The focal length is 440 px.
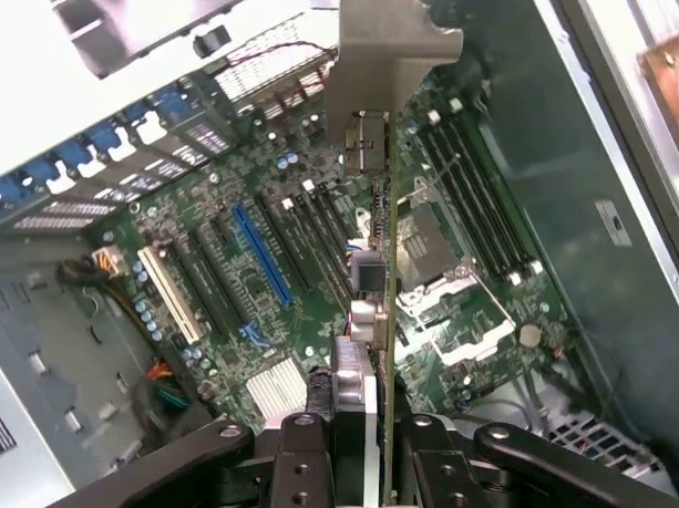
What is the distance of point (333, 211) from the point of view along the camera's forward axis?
1.173ft

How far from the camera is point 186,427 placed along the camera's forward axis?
0.997 feet

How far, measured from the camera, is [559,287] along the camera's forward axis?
36.7 centimetres

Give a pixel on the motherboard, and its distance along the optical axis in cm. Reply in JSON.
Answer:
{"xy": [257, 318], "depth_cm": 36.4}

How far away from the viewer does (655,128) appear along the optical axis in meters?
0.397

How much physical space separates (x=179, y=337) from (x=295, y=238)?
0.126m

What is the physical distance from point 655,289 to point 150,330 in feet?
1.162

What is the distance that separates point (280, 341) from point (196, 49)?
0.770 feet

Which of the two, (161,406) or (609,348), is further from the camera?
(609,348)

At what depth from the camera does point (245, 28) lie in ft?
0.677

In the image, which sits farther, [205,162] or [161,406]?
[205,162]

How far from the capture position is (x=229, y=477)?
93 millimetres

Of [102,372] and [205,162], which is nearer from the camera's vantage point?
[102,372]

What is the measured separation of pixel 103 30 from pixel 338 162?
0.207m

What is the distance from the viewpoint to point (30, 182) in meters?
0.244

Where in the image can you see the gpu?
[378, 85]

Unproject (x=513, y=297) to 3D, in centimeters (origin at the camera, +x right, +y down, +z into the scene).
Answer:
(14.8, 3.7, 37.2)

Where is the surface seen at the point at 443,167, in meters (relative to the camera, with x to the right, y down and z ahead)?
(0.086, -0.071, 0.361)

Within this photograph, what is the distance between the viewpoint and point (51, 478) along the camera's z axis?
220mm
